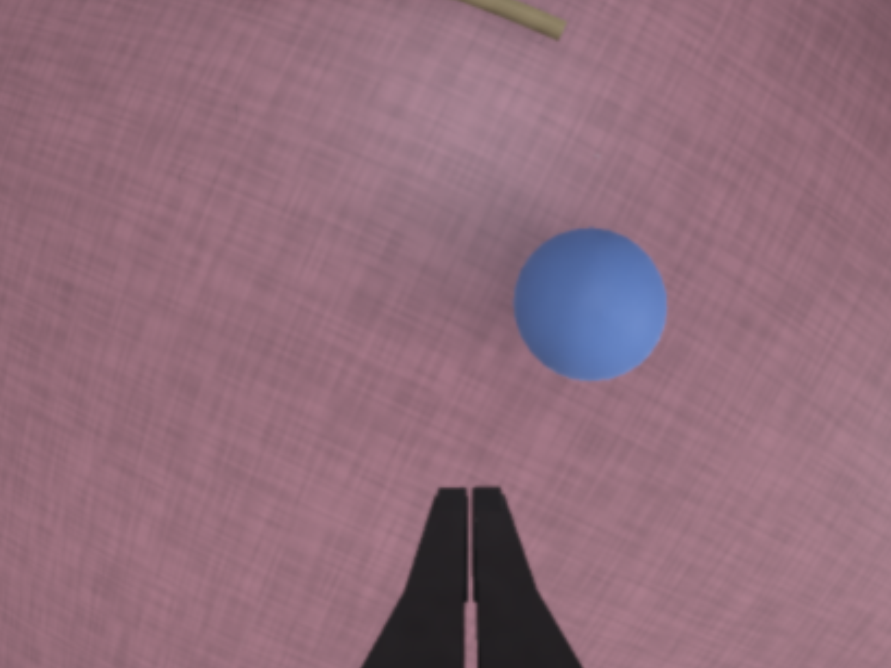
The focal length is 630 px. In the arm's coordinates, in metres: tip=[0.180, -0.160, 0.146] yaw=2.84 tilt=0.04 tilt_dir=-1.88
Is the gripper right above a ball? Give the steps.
Ball: at (589, 303)
Where the gripper would land: (469, 458)
Offset right in the picture ≈ 0.027 m
Offset up in the picture ≈ 0.050 m
Picture right, in the arm's axes = (cos(yaw), sin(yaw)) = (cos(2.84), sin(2.84)) = (-0.955, 0.297)
Picture up, in the arm's axes = (-sin(yaw), cos(yaw)) = (-0.297, -0.955)
Move = offset right × picture right + offset up × picture up = 0.027 × (-0.955, 0.297) + 0.050 × (-0.297, -0.955) = (-0.041, -0.040) m
Goal = tip + move = (0.180, -0.160) + (-0.041, -0.040) = (0.139, -0.200) m
Distance to move = √((-0.041)² + (-0.040)²) = 0.057 m
Lined up (within 0.02 m)? 0.057 ≥ 0.02, so no
